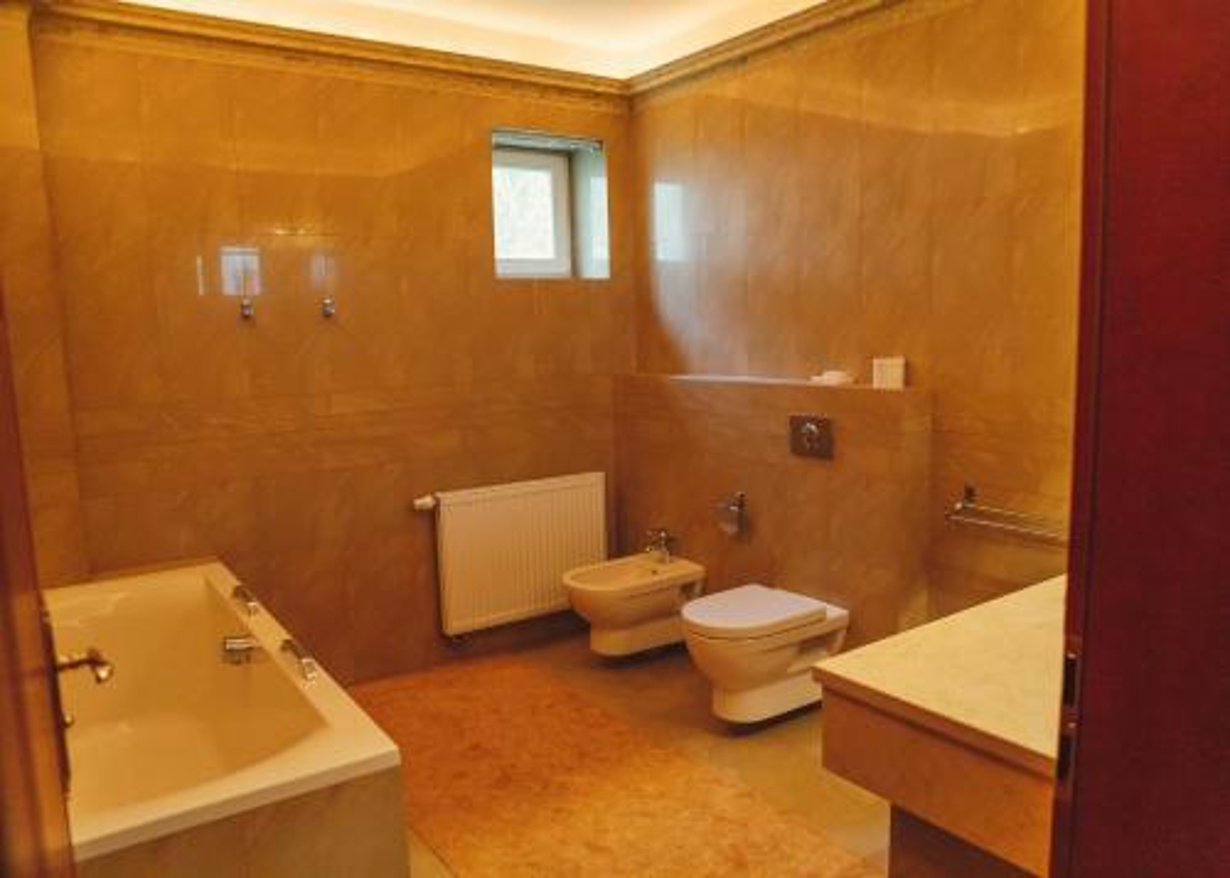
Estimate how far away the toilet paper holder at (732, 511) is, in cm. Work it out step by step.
Opposite edges: (736, 491), (736, 537)
Physical size ≈ 17.9 cm
Apparent size = 537 − 491 = 46 px
Focal length ≈ 930 px
Distance = focal length × physical size / apparent size = 930 × 17.9 / 46 = 361.9 cm
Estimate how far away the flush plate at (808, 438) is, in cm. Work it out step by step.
Opposite edges: (788, 437), (834, 437)
Physical size ≈ 16.4 cm
Apparent size = 834 − 788 = 46 px
Distance = focal length × physical size / apparent size = 930 × 16.4 / 46 = 331.6 cm
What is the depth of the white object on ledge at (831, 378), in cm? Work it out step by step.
Opposite edges: (809, 378), (854, 378)
Physical size ≈ 15.9 cm
Apparent size = 854 − 809 = 45 px
Distance = focal length × physical size / apparent size = 930 × 15.9 / 45 = 328.6 cm
